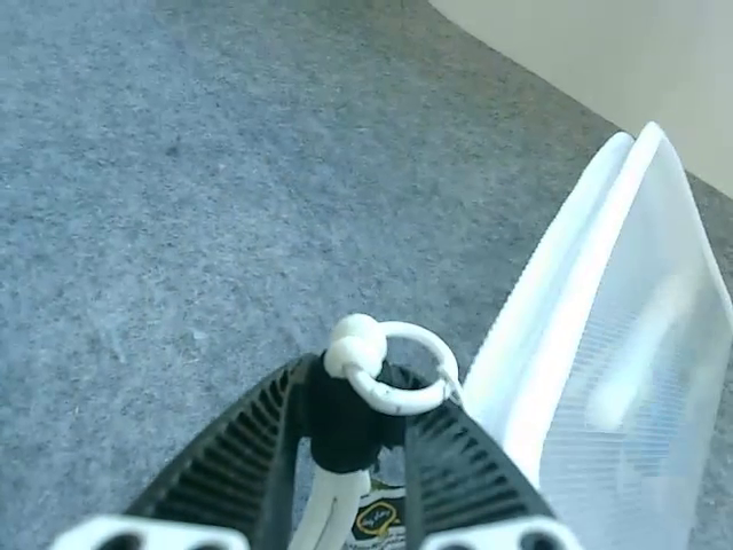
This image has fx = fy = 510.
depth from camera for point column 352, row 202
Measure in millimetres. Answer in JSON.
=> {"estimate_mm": 313}
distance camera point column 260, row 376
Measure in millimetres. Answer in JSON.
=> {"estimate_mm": 218}
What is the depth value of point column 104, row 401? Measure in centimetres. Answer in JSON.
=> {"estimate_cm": 20.1}
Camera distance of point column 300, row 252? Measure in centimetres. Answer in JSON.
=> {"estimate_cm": 27.2}
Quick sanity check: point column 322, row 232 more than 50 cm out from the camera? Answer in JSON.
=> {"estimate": false}
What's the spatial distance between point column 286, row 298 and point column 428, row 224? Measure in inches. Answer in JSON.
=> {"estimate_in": 4.2}
